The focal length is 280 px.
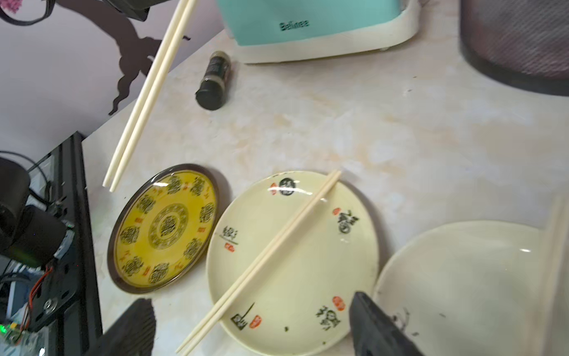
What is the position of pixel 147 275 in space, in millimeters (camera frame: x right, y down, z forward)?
(-150, 98, 295)

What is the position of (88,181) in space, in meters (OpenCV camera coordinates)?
(-0.343, 0.005, 0.448)

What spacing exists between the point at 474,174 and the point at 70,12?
675mm

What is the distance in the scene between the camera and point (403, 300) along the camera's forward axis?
0.704 ft

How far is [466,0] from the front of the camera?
28.9 centimetres

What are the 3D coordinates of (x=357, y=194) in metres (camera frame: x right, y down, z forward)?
(0.068, 0.013, 0.278)

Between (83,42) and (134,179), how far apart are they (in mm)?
329

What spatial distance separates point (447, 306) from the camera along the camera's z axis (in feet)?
0.686

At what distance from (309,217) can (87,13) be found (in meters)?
0.572

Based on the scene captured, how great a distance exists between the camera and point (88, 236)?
0.370 metres

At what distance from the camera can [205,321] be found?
0.759 ft

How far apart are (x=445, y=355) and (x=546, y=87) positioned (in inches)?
9.09

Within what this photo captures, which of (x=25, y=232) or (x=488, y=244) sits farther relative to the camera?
(x=25, y=232)

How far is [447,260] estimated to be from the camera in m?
0.220

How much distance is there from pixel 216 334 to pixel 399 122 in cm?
26.3

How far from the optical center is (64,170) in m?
0.489

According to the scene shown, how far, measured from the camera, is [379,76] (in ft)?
1.167

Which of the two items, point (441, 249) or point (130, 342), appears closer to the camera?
point (130, 342)

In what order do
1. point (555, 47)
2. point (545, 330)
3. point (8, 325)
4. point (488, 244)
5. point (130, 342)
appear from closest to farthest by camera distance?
point (130, 342)
point (545, 330)
point (488, 244)
point (555, 47)
point (8, 325)

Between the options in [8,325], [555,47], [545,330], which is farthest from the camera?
[8,325]

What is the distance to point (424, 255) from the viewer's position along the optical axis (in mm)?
222

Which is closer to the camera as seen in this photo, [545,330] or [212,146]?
[545,330]

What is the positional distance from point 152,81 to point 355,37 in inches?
11.04
